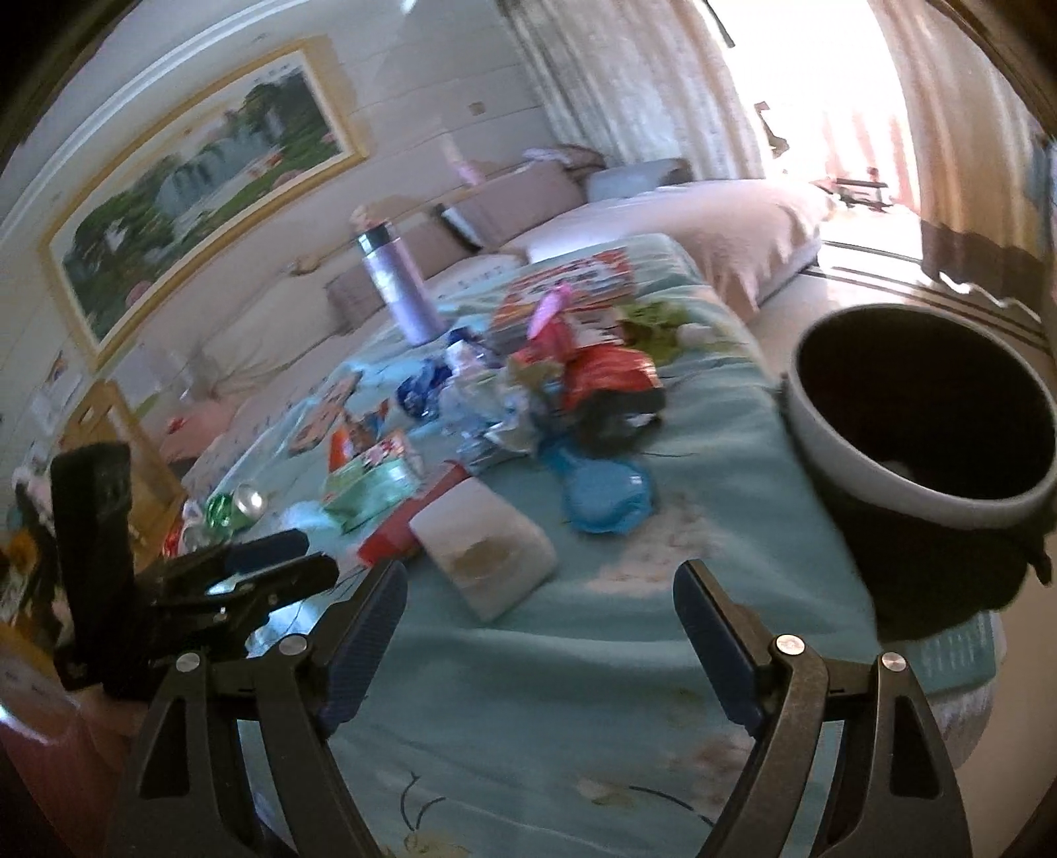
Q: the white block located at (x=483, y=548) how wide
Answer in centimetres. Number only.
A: 5.0
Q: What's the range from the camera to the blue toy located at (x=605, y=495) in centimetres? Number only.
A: 20.7
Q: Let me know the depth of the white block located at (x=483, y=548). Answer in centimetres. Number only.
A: 19.0
